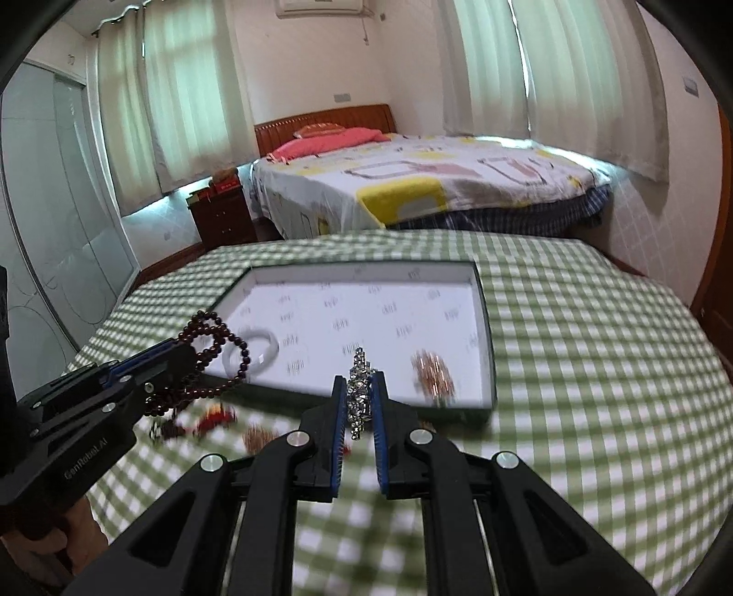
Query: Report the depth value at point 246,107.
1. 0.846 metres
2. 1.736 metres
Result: 2.
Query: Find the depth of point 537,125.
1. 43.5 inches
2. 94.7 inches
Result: 1.
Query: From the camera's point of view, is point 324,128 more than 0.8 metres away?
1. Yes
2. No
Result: 1.
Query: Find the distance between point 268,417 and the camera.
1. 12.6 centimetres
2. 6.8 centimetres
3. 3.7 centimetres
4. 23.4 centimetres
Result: 4.
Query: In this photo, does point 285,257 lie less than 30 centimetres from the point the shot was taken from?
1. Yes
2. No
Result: 2.
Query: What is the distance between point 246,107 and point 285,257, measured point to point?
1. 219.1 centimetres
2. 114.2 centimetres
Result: 1.
